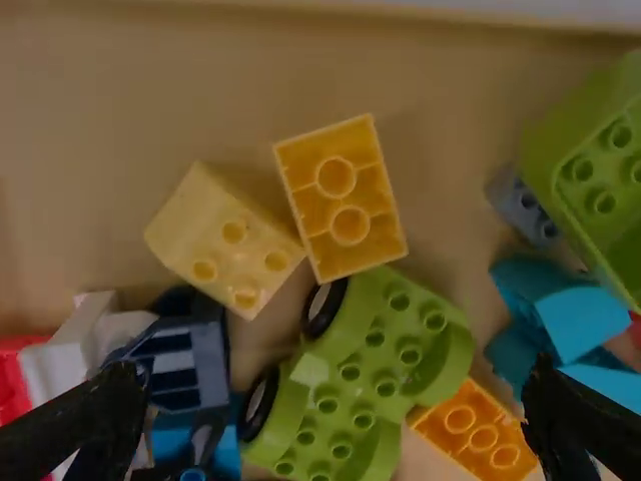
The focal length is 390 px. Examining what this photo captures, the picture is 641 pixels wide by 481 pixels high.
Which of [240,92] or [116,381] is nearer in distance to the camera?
[116,381]

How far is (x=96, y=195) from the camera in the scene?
0.461 ft

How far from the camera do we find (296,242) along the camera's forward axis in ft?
0.438

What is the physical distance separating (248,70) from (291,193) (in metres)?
0.048

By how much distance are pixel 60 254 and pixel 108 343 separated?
1.61 inches

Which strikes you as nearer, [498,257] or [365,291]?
[365,291]

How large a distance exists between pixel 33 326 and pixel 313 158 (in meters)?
0.128

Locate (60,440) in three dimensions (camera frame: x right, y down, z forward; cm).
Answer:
(-4.7, 3.4, 6.7)

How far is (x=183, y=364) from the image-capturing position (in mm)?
132

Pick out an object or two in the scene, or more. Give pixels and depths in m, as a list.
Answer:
- yellow block [225, 242]: 0.129 m
- orange block [341, 195]: 0.129 m

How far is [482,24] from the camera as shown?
0.140 meters

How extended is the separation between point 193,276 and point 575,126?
0.427ft

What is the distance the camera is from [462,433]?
16.4 centimetres

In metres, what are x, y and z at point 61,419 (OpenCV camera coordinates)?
(-0.047, 0.030, 0.067)

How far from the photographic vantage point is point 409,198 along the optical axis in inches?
6.13

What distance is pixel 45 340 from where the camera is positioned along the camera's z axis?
148mm

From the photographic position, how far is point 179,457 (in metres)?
0.147
